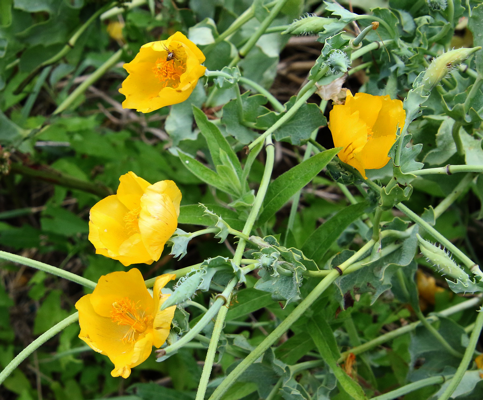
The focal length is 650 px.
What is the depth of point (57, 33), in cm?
61.5
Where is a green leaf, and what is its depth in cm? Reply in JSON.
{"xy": [293, 183], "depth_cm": 44.6}
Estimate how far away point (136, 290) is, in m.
0.427
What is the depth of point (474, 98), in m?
0.460
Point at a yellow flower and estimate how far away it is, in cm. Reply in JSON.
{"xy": [124, 319], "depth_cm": 42.7}
